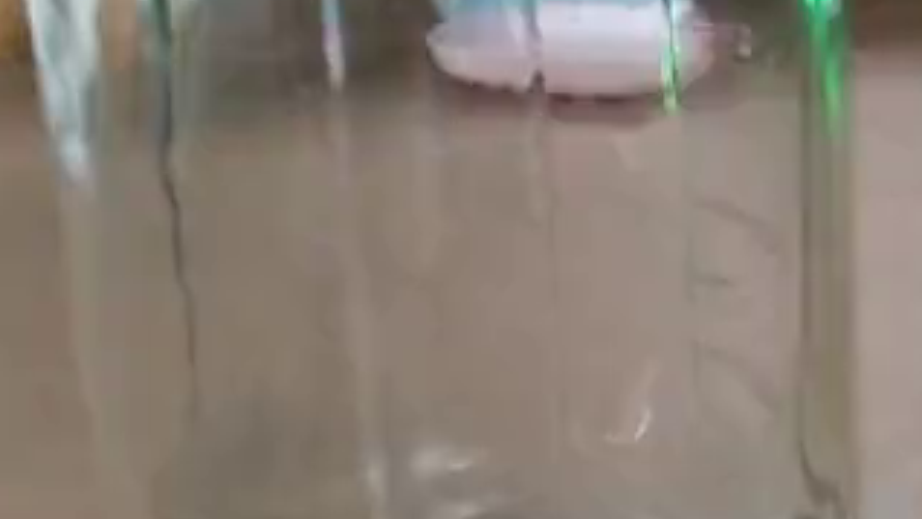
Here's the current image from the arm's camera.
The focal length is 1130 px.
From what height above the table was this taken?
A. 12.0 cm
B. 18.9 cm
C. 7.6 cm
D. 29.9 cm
A.

